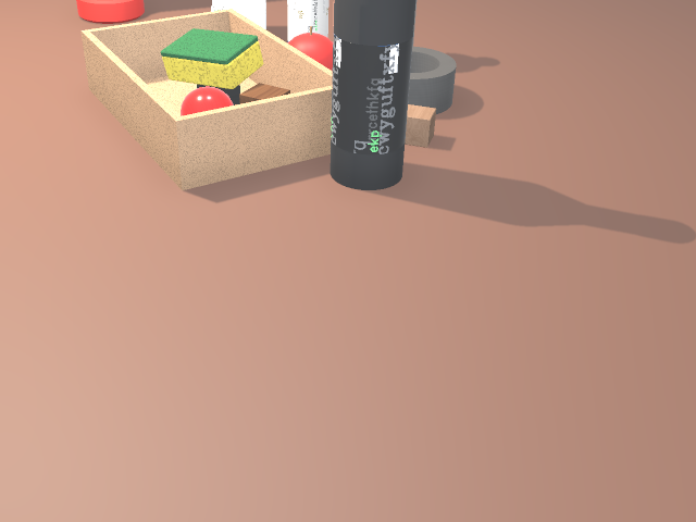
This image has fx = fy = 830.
- the cube at (420, 125) range from camera: 920 mm.
- sensor-to-point at (487, 427) distance: 569 mm.
- foreground pick, the point at (246, 84) vs the point at (231, 147): The point at (231, 147).
- camera depth of the sponge at (212, 58): 926 mm.
- the point at (53, 252) depth estimate: 731 mm.
- sensor-to-point at (293, 10) distance: 1135 mm.
- lens-to-point at (186, 4) distance: 1350 mm.
- the point at (654, 2) depth (from camera): 1438 mm.
